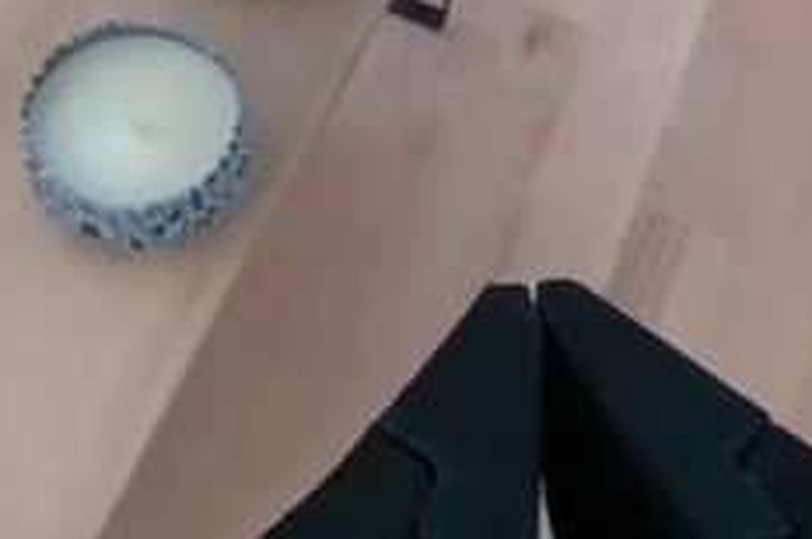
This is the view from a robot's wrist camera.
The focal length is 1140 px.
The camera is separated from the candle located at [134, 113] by 12.1 inches.
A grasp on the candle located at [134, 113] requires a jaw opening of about 2.4 inches.
